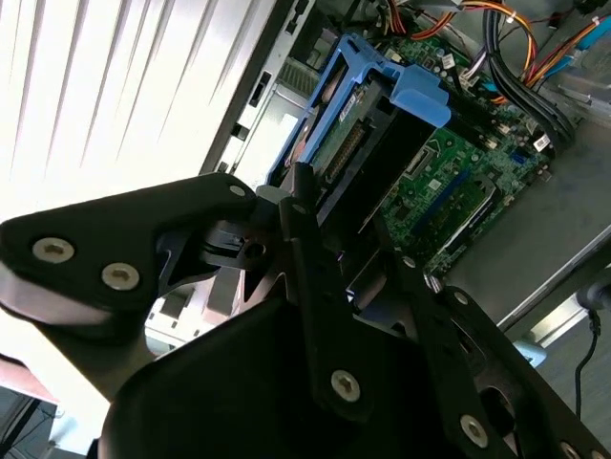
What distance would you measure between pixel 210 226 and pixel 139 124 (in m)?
0.418

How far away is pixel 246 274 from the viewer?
0.373 ft

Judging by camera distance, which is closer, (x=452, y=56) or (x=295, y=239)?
(x=295, y=239)

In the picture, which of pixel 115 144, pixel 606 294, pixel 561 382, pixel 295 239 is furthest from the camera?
pixel 561 382

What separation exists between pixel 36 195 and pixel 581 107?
66.1 cm

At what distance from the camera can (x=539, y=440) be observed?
0.265ft

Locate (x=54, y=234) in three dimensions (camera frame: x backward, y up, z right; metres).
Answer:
(-0.070, -0.001, -0.047)

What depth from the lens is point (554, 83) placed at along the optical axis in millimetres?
357

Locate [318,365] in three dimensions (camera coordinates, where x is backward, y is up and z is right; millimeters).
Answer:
(-67, -24, 2)

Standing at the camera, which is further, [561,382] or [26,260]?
[561,382]

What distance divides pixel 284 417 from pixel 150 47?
45.1 cm

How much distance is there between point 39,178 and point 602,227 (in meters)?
0.650

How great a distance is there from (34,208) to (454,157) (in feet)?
1.860

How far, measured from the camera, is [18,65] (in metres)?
0.426

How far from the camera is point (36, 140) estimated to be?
1.546 ft

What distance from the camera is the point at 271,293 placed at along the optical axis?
9.9cm

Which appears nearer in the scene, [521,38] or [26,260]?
[26,260]

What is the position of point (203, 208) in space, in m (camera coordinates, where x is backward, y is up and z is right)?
(-0.096, 0.005, -0.026)

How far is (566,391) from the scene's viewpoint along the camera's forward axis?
2.020 meters

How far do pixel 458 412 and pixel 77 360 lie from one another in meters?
0.069

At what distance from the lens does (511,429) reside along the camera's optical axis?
90mm

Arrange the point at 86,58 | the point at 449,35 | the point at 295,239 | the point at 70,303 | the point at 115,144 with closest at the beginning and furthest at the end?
the point at 70,303 < the point at 295,239 < the point at 449,35 < the point at 86,58 < the point at 115,144

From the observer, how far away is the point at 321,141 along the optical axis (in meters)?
0.161
